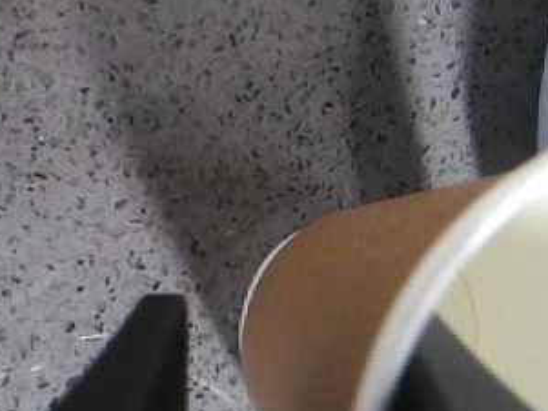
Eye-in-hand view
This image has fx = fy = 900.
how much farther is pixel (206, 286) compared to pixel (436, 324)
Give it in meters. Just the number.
0.113
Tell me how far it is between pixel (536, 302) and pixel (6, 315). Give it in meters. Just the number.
0.114
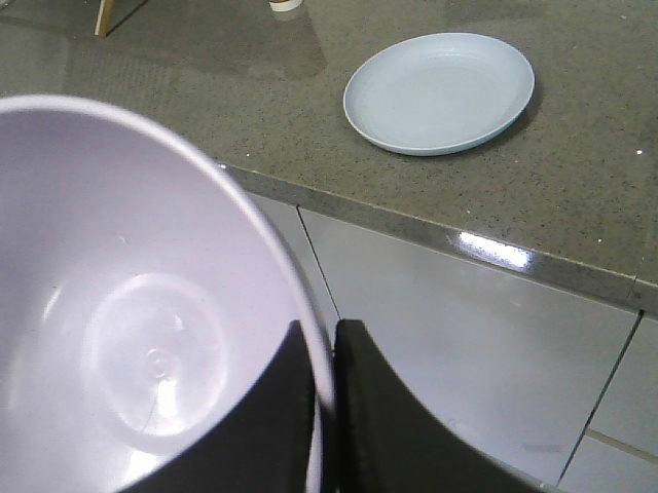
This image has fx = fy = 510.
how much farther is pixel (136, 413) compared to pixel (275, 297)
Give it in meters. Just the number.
0.024
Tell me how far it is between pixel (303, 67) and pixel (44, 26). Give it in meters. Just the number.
0.676
